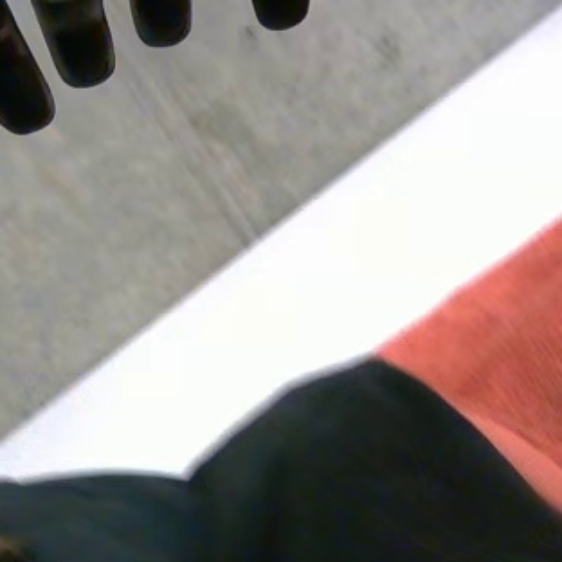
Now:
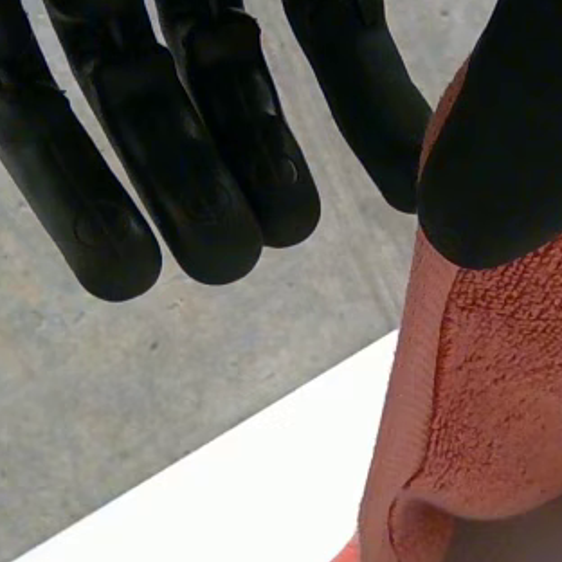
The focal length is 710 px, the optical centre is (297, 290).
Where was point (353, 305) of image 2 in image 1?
[202, 226]
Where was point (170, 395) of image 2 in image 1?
[12, 349]
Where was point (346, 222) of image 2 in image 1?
[178, 139]
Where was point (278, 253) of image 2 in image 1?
[107, 178]
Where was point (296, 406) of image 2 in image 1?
[151, 340]
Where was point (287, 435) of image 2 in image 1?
[138, 370]
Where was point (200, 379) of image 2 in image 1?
[44, 327]
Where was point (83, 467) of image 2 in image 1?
out of view
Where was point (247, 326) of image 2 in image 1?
[86, 264]
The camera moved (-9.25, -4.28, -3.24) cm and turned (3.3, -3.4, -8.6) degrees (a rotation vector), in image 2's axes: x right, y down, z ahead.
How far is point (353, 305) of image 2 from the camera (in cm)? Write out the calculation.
Match in image 1: (202, 226)
Lens distortion: small
Corrected for the turn = (202, 226) rotated by (-3.3, 3.4, 8.6) degrees = (252, 257)
Shift in x = 252 - 353 = -101 px
Pixels from centre = 252 - 297 = -45 px
Depth = (focal length * move right - pixels from centre * move ahead) / shift = (710 * (-9.25) - (-45) * (-3.24)) / (-101) = (-6567.5 - 145.8) / (-101) = -6713.3 / (-101) = 66.5 cm
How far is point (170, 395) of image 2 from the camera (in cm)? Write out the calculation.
Match in image 1: (12, 349)
Lens distortion: small
Corrected for the turn = (12, 349) rotated by (-3.3, 3.4, 8.6) degrees = (50, 349)
Shift in x = 50 - 170 = -120 px
Pixels from centre = 50 - 297 = -247 px
Depth = (focal length * move right - pixels from centre * move ahead) / shift = (710 * (-9.25) - (-247) * (-3.24)) / (-120) = (-6567.5 - 800.28) / (-120) = -7367.78 / (-120) = 61.4 cm
